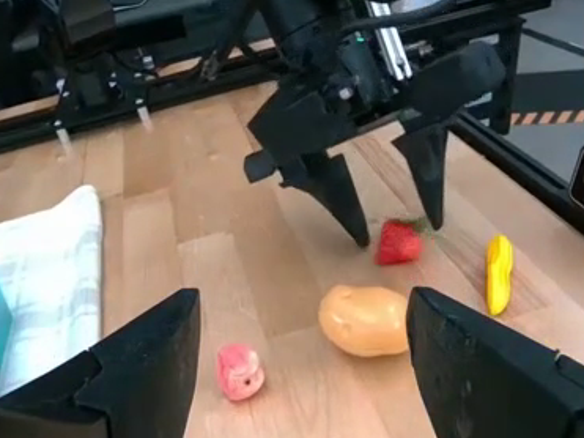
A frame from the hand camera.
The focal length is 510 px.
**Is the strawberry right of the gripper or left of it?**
Right

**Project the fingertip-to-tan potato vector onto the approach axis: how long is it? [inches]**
6.1 inches

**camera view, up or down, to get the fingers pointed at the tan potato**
Down

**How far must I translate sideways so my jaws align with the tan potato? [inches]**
1.9 inches to the right

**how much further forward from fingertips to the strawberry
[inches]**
9.2 inches

